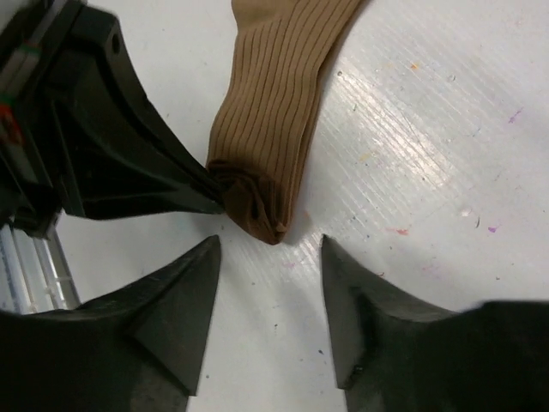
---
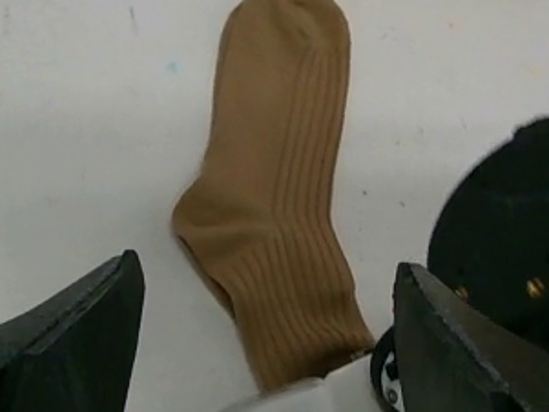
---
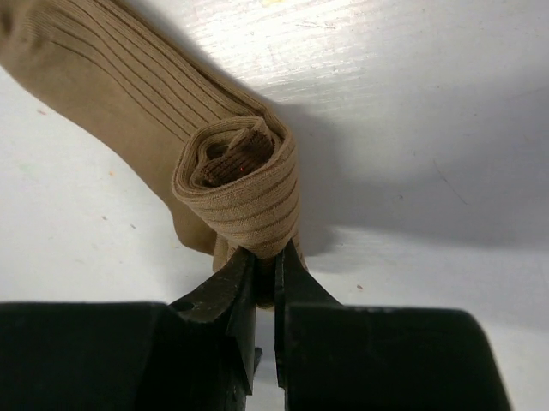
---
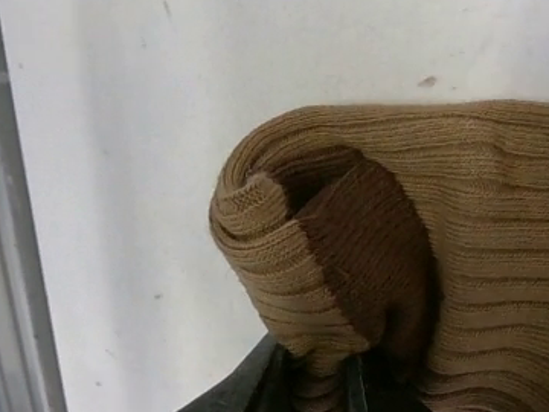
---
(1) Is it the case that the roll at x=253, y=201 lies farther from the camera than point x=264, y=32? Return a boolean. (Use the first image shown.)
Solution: false
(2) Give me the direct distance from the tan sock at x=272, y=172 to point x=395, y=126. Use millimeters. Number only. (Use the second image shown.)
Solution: 96
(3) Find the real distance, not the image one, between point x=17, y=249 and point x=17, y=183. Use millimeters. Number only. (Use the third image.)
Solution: 99
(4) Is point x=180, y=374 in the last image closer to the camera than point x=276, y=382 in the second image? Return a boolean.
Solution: true
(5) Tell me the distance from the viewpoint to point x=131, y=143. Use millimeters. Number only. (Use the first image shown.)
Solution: 153
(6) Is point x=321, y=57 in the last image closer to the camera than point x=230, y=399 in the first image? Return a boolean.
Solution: true
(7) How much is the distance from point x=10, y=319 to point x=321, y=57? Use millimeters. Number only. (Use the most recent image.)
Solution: 231
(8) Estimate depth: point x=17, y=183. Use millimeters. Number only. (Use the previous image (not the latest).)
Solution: 254
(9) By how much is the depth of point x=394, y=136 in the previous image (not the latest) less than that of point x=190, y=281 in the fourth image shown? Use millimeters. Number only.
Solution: 67
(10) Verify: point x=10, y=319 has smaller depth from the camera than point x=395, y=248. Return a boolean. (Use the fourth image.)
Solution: false
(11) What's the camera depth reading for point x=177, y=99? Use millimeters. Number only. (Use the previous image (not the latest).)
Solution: 148
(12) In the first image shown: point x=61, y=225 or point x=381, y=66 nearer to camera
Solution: point x=381, y=66
